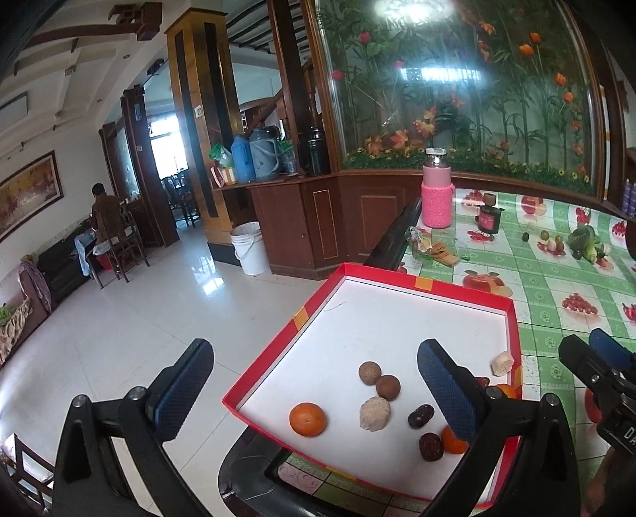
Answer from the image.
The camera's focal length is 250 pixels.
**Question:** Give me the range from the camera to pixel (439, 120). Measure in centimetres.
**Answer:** around 105 centimetres

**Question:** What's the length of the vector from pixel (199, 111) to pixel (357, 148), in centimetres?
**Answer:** around 130 centimetres

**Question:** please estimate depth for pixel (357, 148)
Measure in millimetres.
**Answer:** around 1388 millimetres

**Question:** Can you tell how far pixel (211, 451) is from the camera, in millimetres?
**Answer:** around 750 millimetres

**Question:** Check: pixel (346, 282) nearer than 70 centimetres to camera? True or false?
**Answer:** true

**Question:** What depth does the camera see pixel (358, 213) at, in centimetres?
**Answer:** around 152 centimetres

